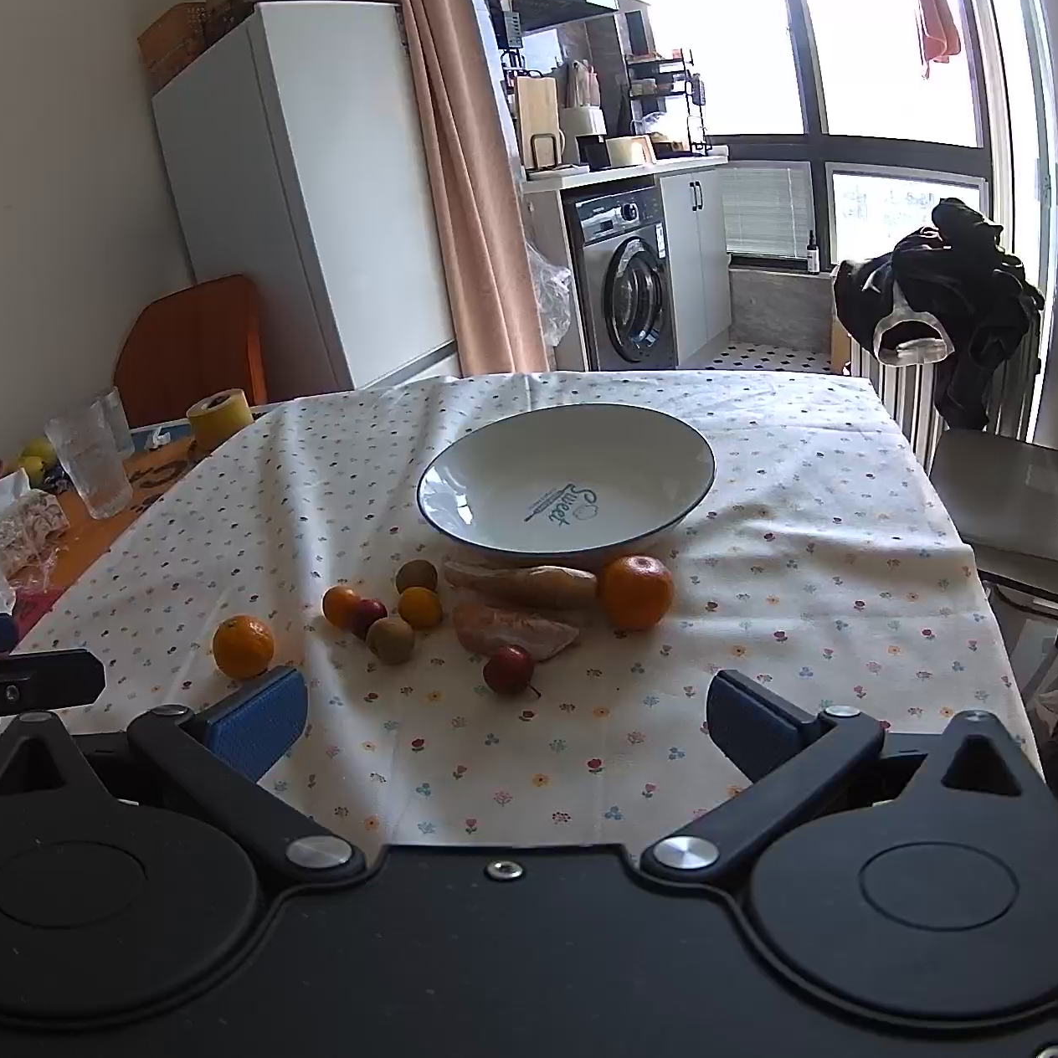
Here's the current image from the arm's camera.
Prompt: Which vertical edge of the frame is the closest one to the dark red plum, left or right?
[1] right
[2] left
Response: 2

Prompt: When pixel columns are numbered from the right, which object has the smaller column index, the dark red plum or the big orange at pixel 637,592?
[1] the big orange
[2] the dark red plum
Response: 1

